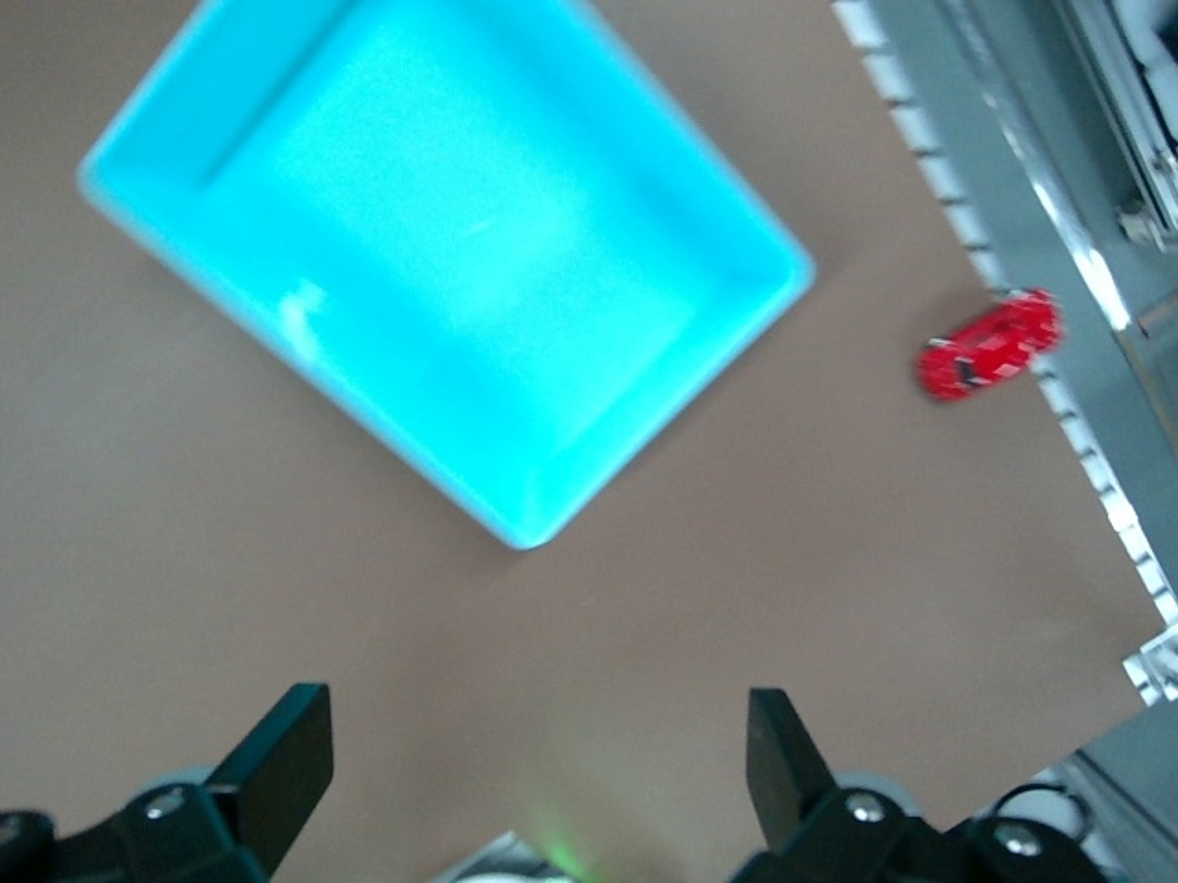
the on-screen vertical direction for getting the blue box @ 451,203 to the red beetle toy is down
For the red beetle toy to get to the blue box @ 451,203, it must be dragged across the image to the left.
